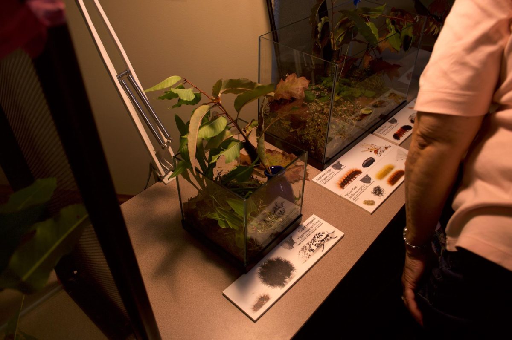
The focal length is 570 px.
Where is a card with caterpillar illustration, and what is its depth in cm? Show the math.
Position in the image: (366, 172)
Edge pixels: (327, 188), (406, 156)
Span in pixels = sqrt((406 - 327)^2 + (188 - 156)^2) = 85 px
Real span: about 27.5 cm
Depth = focal length * real span / span in pixels = 570 * 27.5 / 85 = 184.4 cm
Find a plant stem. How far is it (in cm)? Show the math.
Position in the image: (222, 109)
Edge pixels: (184, 78), (257, 155)
Span in pixels = sqrt((257 - 184)^2 + (155 - 78)^2) = 106 px
Real span: about 27.4 cm
Depth = focal length * real span / span in pixels = 570 * 27.4 / 106 = 147.3 cm
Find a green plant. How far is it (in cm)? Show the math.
Position in the image: (225, 144)
Edge pixels: (216, 236), (231, 79)
Span in pixels = sqrt((231 - 216)^2 + (236 - 79)^2) = 158 px
Real span: about 39.6 cm
Depth = focal length * real span / span in pixels = 570 * 39.6 / 158 = 142.9 cm
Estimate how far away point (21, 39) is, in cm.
79.3
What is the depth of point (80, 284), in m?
1.241
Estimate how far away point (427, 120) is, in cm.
124.7
